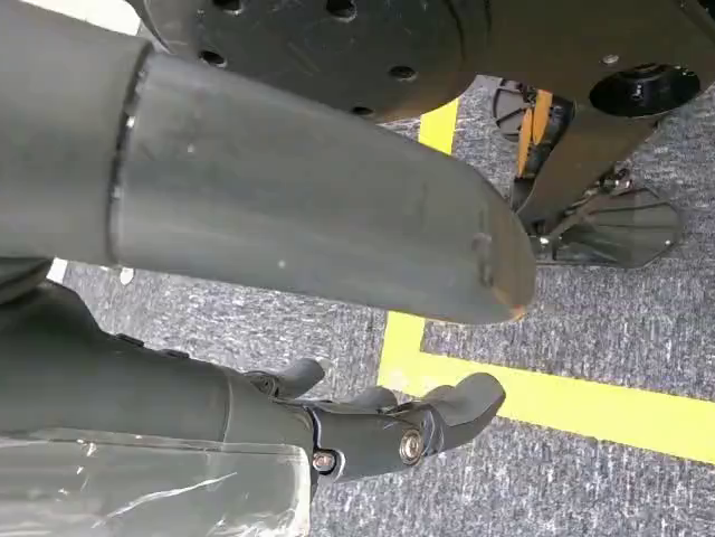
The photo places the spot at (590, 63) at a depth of 213 mm.
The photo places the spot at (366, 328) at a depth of 731 mm.
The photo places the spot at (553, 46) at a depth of 205 mm.
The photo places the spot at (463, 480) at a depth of 600 mm.
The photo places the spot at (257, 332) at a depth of 855 mm.
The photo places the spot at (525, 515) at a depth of 547 mm.
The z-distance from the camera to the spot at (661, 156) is 543 mm.
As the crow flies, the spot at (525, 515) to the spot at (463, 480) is 83 mm.
